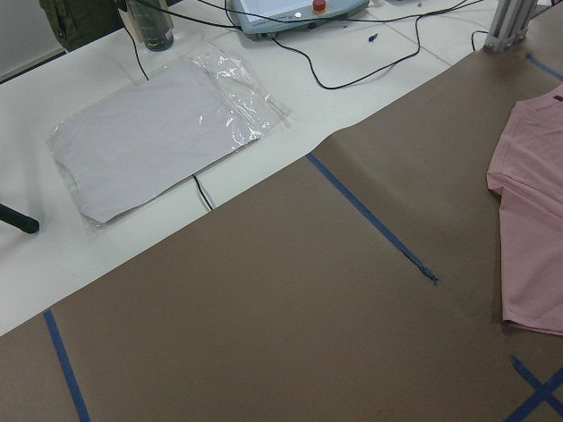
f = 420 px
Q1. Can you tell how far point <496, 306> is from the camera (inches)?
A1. 18.2

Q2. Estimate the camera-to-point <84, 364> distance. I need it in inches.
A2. 18.6

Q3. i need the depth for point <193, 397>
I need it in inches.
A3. 17.4

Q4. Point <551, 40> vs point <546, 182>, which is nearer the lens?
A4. point <546, 182>

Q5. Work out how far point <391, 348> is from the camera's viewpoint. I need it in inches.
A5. 17.6

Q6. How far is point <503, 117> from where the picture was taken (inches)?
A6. 24.1

